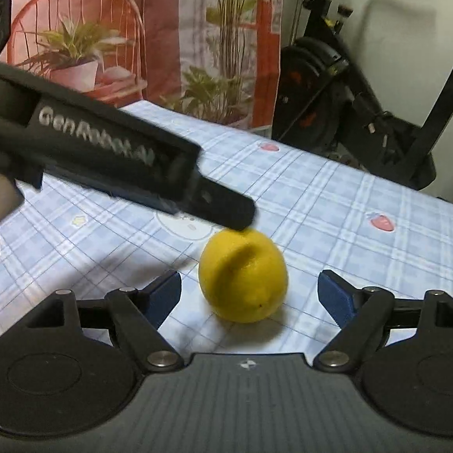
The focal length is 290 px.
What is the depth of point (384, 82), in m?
1.060
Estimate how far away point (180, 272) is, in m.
0.209
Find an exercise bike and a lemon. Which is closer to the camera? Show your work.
Exercise bike: pixel (329, 111), depth ≈ 102.3 cm
Lemon: pixel (242, 270), depth ≈ 15.1 cm
Comparison: 15.1 < 102.3
Closer to the camera: lemon
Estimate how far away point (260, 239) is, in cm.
16.4
